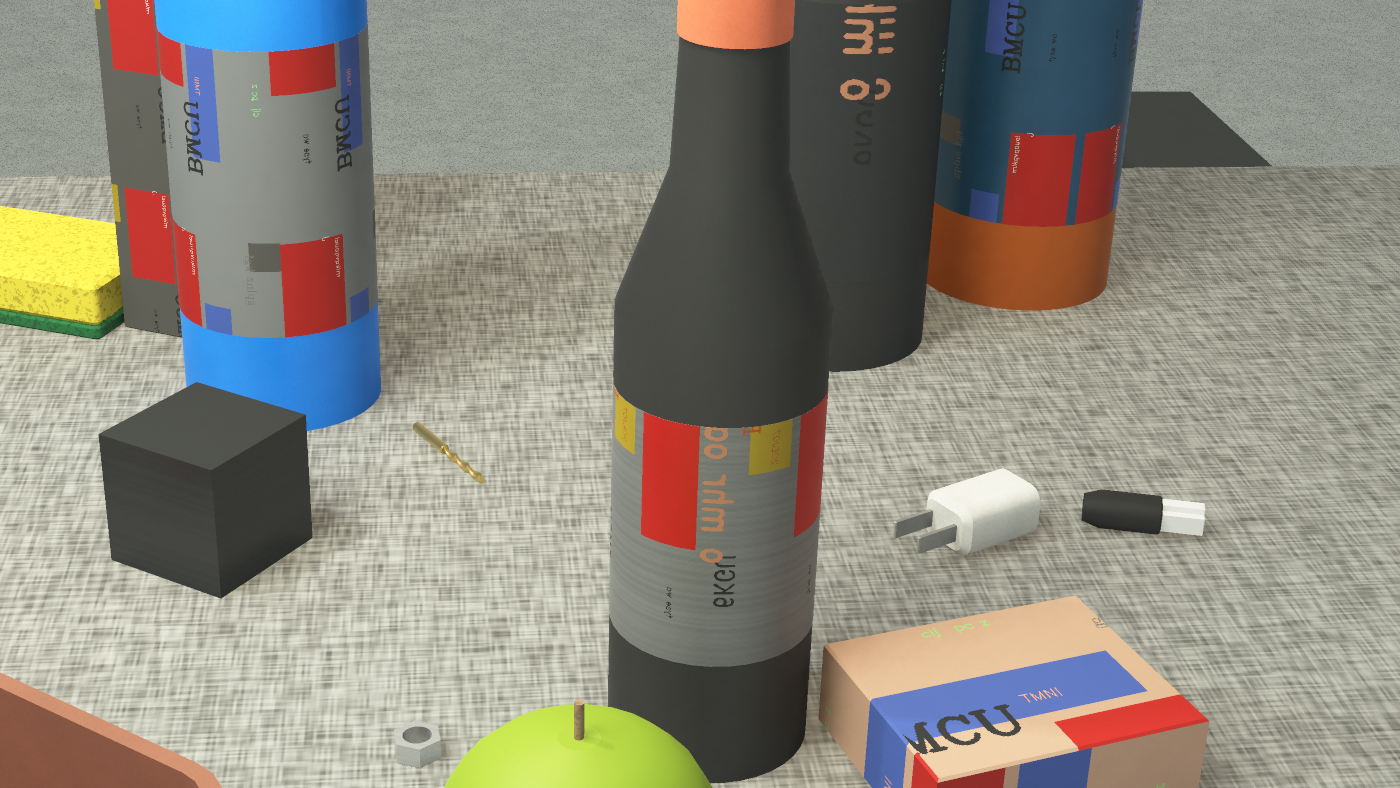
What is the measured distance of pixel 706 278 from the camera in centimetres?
53.7

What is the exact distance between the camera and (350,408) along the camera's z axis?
0.800 metres

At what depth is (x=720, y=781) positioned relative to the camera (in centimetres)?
59.8

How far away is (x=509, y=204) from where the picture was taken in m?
1.022

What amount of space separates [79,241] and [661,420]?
1.424ft

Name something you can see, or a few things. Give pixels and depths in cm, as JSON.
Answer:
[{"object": "bottle", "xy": [720, 413], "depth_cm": 54.6}, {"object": "plug", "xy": [1142, 513], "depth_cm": 73.4}]

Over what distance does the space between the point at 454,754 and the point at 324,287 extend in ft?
0.756

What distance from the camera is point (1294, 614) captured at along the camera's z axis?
69.3 cm

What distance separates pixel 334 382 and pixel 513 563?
129 mm

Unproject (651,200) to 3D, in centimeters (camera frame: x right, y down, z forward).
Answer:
(-2.4, -9.7, 103.4)

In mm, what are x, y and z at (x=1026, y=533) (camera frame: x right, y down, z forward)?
(116, 50, 732)

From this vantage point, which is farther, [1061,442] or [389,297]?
[389,297]

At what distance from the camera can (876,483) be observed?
768 mm

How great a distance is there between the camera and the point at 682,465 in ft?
1.819

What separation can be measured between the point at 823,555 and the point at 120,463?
0.239m

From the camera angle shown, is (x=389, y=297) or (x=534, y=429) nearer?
(x=534, y=429)

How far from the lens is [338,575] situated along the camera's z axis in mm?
696
